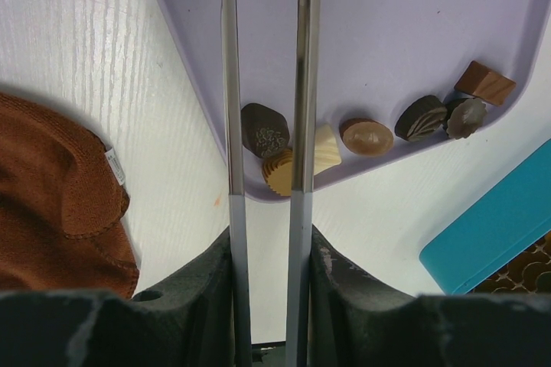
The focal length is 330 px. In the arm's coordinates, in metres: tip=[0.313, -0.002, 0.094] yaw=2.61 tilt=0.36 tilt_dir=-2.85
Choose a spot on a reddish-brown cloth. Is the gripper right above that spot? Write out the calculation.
Reddish-brown cloth: at (37, 199)
Going straight down, the gripper lands at: (243, 149)
Offset right in the picture ≈ -0.126 m
Offset up in the picture ≈ -0.020 m
Picture right, in the arm's axes = (cos(yaw), sin(yaw)) = (cos(2.61), sin(2.61)) = (-0.862, 0.507)
Picture up, in the arm's axes = (-sin(yaw), cos(yaw)) = (-0.507, -0.862)
Move = offset right × picture right + offset up × picture up = -0.126 × (-0.862, 0.507) + (-0.020) × (-0.507, -0.862) = (0.119, -0.047) m
Target = tip + move = (0.313, -0.002) + (0.119, -0.047) = (0.432, -0.049) m
Length of the move = √(0.119² + (-0.047)²) = 0.128 m
Lined up (within 0.02 m)? 0.128 ≥ 0.02, so no
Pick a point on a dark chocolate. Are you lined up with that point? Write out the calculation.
Dark chocolate: at (265, 129)
Going straight down, the gripper lands at: (243, 149)
Offset right in the picture ≈ 0.013 m
Offset up in the picture ≈ 0.016 m
Picture right, in the arm's axes = (cos(yaw), sin(yaw)) = (cos(2.61), sin(2.61)) = (-0.862, 0.507)
Picture up, in the arm's axes = (-sin(yaw), cos(yaw)) = (-0.507, -0.862)
Move = offset right × picture right + offset up × picture up = 0.013 × (-0.862, 0.507) + 0.016 × (-0.507, -0.862) = (-0.019, -0.007) m
Target = tip + move = (0.313, -0.002) + (-0.019, -0.007) = (0.294, -0.009) m
Length of the move = √((-0.019)² + (-0.007)²) = 0.02025 m
Lined up (within 0.02 m)? 0.02025 ≥ 0.02, so no
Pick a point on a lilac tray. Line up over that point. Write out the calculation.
Lilac tray: at (400, 45)
Going straight down, the gripper lands at: (243, 149)
Offset right in the picture ≈ 0.103 m
Offset up in the picture ≈ 0.054 m
Picture right, in the arm's axes = (cos(yaw), sin(yaw)) = (cos(2.61), sin(2.61)) = (-0.862, 0.507)
Picture up, in the arm's axes = (-sin(yaw), cos(yaw)) = (-0.507, -0.862)
Move = offset right × picture right + offset up × picture up = 0.103 × (-0.862, 0.507) + 0.054 × (-0.507, -0.862) = (-0.116, 0.006) m
Target = tip + move = (0.313, -0.002) + (-0.116, 0.006) = (0.197, 0.004) m
Length of the move = √((-0.116)² + 0.006²) = 0.116 m
Lined up before moving (within 0.02 m)? 0.116 ≥ 0.02, so no
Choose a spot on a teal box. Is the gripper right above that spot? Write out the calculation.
Teal box: at (546, 189)
Going straight down, the gripper lands at: (243, 149)
Offset right in the picture ≈ 0.259 m
Offset up in the picture ≈ -0.067 m
Picture right, in the arm's axes = (cos(yaw), sin(yaw)) = (cos(2.61), sin(2.61)) = (-0.862, 0.507)
Picture up, in the arm's axes = (-sin(yaw), cos(yaw)) = (-0.507, -0.862)
Move = offset right × picture right + offset up × picture up = 0.259 × (-0.862, 0.507) + (-0.067) × (-0.507, -0.862) = (-0.189, 0.189) m
Target = tip + move = (0.313, -0.002) + (-0.189, 0.189) = (0.124, 0.187) m
Length of the move = √((-0.189)² + 0.189²) = 0.267 m
Lined up (within 0.02 m)? 0.267 ≥ 0.02, so no
